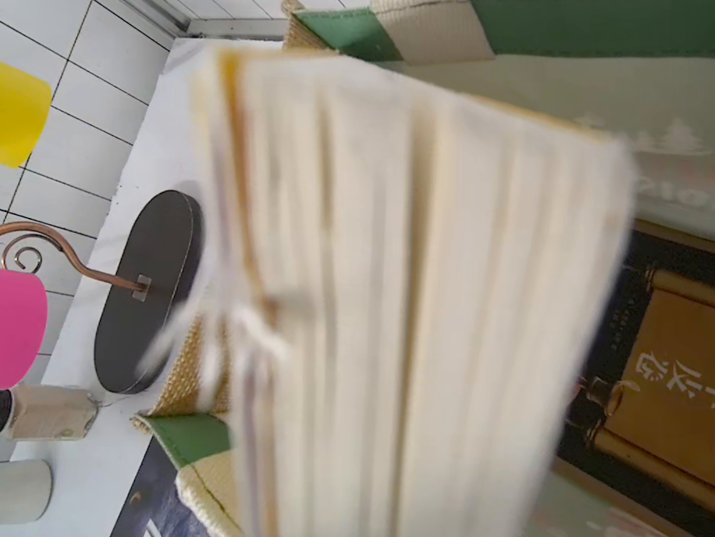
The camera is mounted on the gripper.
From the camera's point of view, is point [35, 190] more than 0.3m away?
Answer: Yes.
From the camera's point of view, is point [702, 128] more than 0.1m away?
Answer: Yes.
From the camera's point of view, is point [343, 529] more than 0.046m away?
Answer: Yes.
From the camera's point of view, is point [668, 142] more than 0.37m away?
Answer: No.
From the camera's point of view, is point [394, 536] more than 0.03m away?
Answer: Yes.
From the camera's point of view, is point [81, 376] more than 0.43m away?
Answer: Yes.
